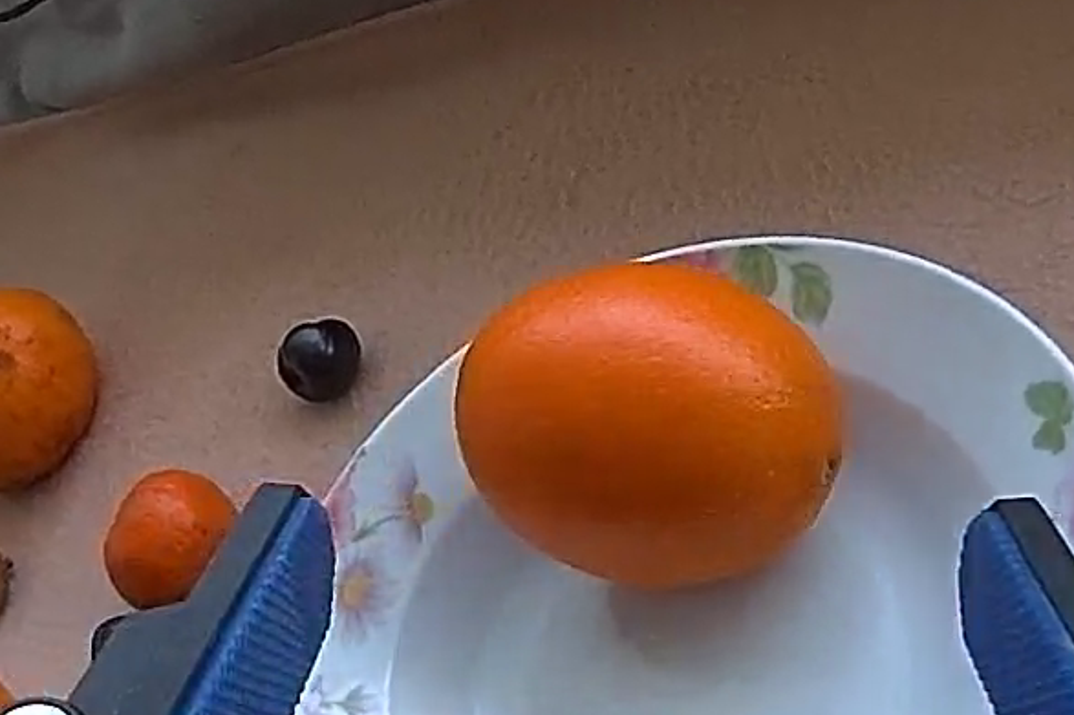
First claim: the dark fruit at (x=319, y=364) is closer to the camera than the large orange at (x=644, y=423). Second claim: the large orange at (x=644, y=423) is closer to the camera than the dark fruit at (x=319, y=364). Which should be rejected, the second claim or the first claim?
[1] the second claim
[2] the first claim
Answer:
2
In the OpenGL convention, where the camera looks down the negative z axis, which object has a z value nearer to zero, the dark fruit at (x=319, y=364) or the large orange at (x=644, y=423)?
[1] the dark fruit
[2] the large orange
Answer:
2
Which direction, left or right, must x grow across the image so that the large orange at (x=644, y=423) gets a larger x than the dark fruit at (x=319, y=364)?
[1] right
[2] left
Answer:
1
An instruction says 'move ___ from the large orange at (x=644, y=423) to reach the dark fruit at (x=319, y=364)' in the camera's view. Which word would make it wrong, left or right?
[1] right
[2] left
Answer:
1
